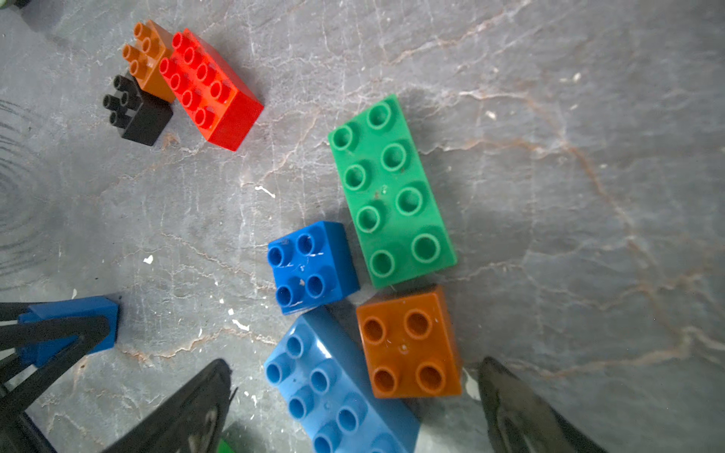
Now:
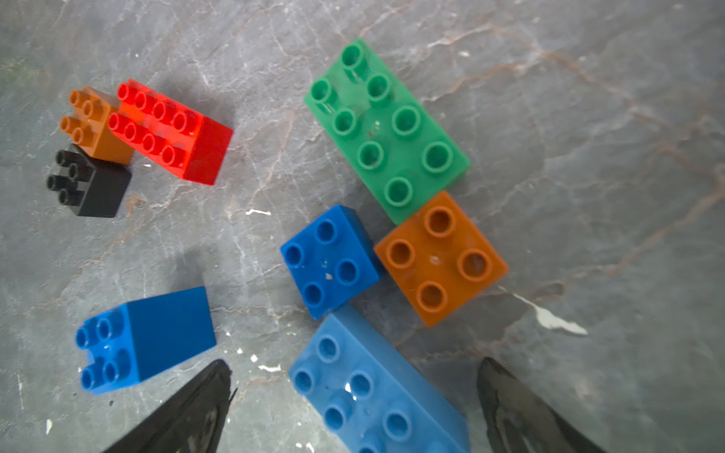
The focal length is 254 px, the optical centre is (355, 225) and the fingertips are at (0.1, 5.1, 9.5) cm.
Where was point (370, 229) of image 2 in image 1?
[353, 246]
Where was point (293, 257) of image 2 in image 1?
[274, 258]
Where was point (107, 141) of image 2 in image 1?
[157, 80]
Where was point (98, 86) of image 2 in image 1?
[163, 18]
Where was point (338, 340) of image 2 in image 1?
[303, 340]
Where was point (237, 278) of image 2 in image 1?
[234, 240]
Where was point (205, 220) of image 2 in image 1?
[222, 180]
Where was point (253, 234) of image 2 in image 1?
[256, 209]
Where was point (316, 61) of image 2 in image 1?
[352, 68]
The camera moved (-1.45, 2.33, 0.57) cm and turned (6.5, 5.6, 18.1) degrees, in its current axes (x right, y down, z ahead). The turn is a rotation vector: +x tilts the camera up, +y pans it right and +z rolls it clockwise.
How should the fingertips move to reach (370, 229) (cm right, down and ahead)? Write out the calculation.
In image 1: (353, 246)
Lens distortion: small
Corrected for the turn = (353, 246) rotated by (-6.5, -5.6, -18.1) degrees = (340, 279)
Disparity in y = 279 - 229 = 50 px
Pixels from centre = 279 - 225 = 54 px
Depth = (focal length · move down - pixels from centre · move ahead) / disparity = (254 · 2.33 - 54 · 0.57) / 50 = (591.82 - 30.78) / 50 = 561.04 / 50 = 11.2 cm
Right of the camera = (x - centre x) · depth / focal length = (370 - 355) · 11.2 / 254 = 0.7 cm
Down from the camera = (y - centre y) · depth / focal length = (229 - 225) · 11.2 / 254 = 0.2 cm
From the fingertips = (right, down, depth) - fingertips = (0.7, 0.2, 11.2) - (0.1, 5.1, 9.5) = (0.6, -4.9, 1.7) cm
Between the fingers? no
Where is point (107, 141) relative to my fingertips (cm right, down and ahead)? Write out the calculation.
In image 1: (157, 80)
Lens distortion: small, but non-square pixels can throw off triangulation
Depth by eye ≈ 15.3 cm
Right of the camera ≈ -15.0 cm
Down from the camera ≈ -4.7 cm
From the fingertips = (right, down, depth) - fingertips = (-15.0, -4.7, 15.3) - (0.1, 5.1, 9.5) = (-15.1, -9.8, 5.8) cm
Between the fingers? no
